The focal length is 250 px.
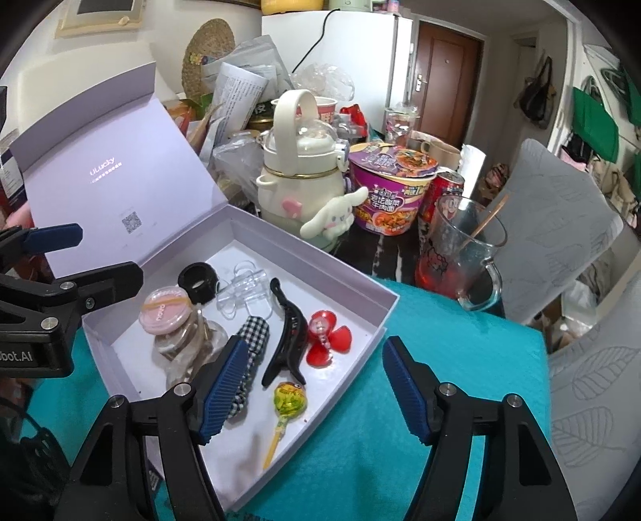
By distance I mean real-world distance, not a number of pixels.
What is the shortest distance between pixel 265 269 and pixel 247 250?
0.039 meters

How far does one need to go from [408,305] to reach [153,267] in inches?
10.80

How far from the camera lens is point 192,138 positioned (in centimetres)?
27.2

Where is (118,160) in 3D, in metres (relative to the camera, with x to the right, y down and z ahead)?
(-0.228, -0.130, 0.195)

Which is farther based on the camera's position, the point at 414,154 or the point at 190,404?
the point at 414,154

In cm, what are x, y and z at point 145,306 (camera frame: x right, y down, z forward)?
(-15.6, 3.1, 18.7)

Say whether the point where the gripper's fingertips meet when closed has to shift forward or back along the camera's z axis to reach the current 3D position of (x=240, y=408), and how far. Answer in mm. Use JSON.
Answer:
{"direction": "forward", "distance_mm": 34}

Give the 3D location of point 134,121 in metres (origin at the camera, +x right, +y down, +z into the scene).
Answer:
(-0.232, -0.194, 0.206)

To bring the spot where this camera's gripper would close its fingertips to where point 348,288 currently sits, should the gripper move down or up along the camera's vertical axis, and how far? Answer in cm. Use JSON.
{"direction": "up", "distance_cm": 2.3}

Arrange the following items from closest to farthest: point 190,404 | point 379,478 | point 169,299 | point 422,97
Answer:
point 190,404 → point 379,478 → point 169,299 → point 422,97

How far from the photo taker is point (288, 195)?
0.228 meters

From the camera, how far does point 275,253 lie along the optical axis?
0.874ft

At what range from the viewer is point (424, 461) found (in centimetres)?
14.6

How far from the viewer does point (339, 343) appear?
211mm

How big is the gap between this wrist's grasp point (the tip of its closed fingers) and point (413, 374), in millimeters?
59

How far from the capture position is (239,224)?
27.7 centimetres

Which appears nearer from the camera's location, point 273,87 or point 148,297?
point 148,297

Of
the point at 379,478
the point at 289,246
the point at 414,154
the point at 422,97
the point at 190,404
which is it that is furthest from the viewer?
the point at 422,97

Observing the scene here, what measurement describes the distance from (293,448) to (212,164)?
1.027ft

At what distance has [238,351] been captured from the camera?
10.2 centimetres

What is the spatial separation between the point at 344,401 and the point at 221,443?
11.1 centimetres

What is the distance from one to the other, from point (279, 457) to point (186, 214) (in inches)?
9.68

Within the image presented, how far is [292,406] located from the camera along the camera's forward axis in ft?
0.537

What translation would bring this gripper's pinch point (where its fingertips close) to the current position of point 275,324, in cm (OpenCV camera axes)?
(-3.9, 1.3, 10.3)

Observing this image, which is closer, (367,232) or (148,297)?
(148,297)

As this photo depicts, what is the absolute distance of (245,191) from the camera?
0.933 feet

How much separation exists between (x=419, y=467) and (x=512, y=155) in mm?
2559
